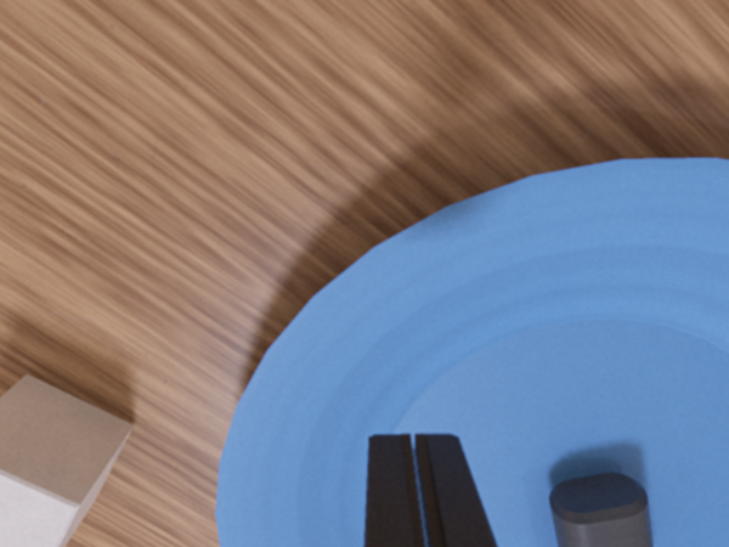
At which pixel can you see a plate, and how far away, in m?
(518, 367), 0.172 m

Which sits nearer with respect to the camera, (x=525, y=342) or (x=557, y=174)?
(x=557, y=174)

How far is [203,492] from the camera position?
0.198 m

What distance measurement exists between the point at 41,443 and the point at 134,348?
0.037 metres

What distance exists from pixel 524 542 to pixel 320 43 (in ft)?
0.578

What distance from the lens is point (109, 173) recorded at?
15.8 centimetres

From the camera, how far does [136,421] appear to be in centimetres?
18.8

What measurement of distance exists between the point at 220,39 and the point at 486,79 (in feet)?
0.229

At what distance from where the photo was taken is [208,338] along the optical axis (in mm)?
176

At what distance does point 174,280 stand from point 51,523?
7.6 centimetres

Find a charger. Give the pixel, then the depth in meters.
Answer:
(603, 524), 0.168 meters

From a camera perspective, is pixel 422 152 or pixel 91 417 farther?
pixel 91 417

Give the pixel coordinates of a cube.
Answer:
(34, 474)

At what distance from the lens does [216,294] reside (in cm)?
17.0

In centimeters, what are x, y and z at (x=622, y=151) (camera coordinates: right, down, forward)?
(6.9, -3.3, 15.2)

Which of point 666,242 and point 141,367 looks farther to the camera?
point 141,367

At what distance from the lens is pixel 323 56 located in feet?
0.477

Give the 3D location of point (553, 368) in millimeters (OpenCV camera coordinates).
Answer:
(58, 29, 172)

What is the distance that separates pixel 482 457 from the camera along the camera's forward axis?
184mm

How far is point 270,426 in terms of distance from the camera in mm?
164
